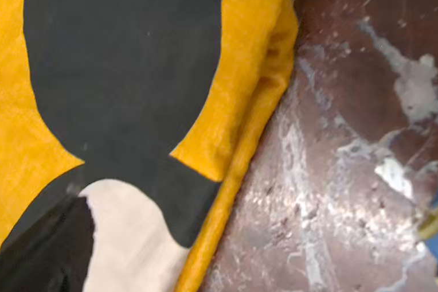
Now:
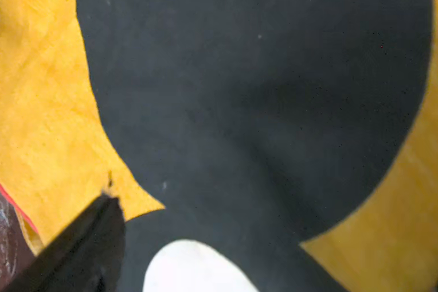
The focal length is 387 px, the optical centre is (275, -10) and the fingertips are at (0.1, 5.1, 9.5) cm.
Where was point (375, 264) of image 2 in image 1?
[203, 146]
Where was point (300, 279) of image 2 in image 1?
[169, 174]
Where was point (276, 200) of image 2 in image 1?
[157, 134]
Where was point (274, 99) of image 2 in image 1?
[157, 72]
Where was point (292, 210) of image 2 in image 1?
[166, 135]
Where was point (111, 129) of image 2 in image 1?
[46, 113]
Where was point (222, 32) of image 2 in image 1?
[128, 34]
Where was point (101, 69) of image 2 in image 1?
[41, 70]
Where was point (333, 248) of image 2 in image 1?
[185, 147]
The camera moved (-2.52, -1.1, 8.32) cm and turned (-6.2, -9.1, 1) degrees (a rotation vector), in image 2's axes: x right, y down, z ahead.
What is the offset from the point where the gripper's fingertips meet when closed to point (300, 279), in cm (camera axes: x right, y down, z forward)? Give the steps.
Same point in image 1: (169, 174)
Lens distortion: small
Without the rotation = (169, 174) rotated by (6.2, 9.1, -1) degrees = (239, 122)
Parallax in y = 122 - 279 = -157 px
Pixels from centre = 122 - (-10) = 132 px
Depth = (focal length · move down - pixels from centre · move ahead) / parallax = (387 · (-1.1) - 132 · 8.32) / (-157) = (-425.7 - 1098.24) / (-157) = -1523.94 / (-157) = 9.7 cm
Right of the camera ≈ 0.7 cm
Down from the camera ≈ 6.8 cm
Offset = (right, down, depth) - fingertips = (0.7, 6.8, 9.7) - (0.1, 5.1, 9.5) = (0.6, 1.7, 0.2) cm
Is that point where the fingertips would close? maybe
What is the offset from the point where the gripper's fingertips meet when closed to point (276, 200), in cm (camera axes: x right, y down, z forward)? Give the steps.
Same point in image 1: (157, 134)
Lens distortion: small
Without the rotation = (157, 134) rotated by (6.2, 9.1, -1) degrees = (226, 85)
Parallax in y = 85 - 200 = -115 px
Pixels from centre = 85 - (-10) = 95 px
Depth = (focal length · move down - pixels from centre · move ahead) / parallax = (387 · (-1.1) - 95 · 8.32) / (-115) = (-425.7 - 790.4) / (-115) = -1216.1 / (-115) = 10.6 cm
Right of the camera ≈ 0.0 cm
Down from the camera ≈ 5.4 cm
Offset = (right, down, depth) - fingertips = (0.0, 5.4, 10.6) - (0.1, 5.1, 9.5) = (-0.1, 0.3, 1.1) cm
Is that point where the fingertips would close? maybe
